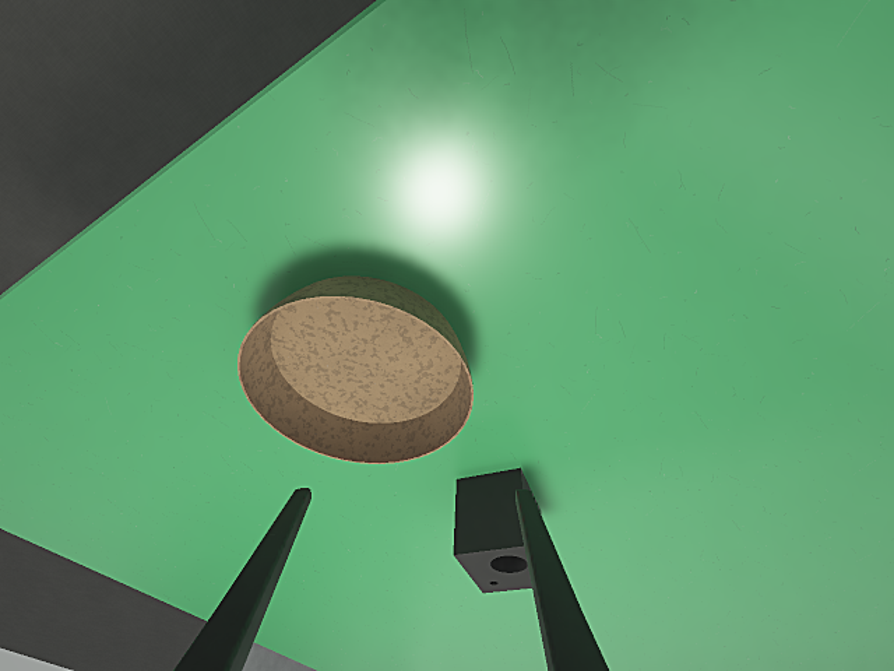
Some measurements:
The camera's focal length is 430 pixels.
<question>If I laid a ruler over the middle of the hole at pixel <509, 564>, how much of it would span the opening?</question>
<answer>2.7 cm</answer>
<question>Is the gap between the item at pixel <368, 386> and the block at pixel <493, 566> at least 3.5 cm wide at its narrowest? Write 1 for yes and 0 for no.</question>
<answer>1</answer>
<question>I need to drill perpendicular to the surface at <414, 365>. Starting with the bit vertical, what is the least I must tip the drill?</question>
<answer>0°</answer>
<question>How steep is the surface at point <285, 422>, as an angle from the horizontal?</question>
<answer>80°</answer>
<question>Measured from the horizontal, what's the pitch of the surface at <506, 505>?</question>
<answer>90°</answer>
